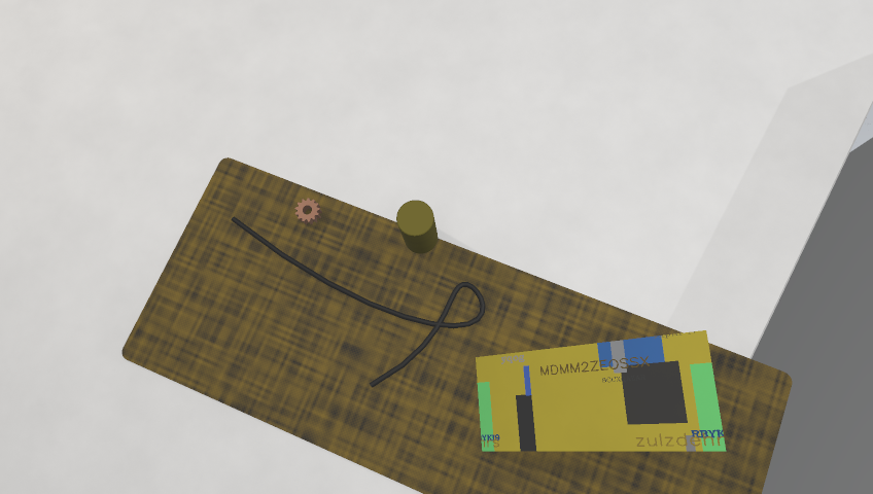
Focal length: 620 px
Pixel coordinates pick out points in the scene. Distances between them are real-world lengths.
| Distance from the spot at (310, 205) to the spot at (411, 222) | 0.12 metres |
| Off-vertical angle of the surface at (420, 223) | 90 degrees |
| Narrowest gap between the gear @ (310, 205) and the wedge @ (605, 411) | 0.20 metres |
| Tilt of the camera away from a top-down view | 15 degrees |
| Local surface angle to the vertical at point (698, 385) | 53 degrees |
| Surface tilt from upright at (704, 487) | 90 degrees |
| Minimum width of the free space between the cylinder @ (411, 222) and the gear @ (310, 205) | 0.08 metres |
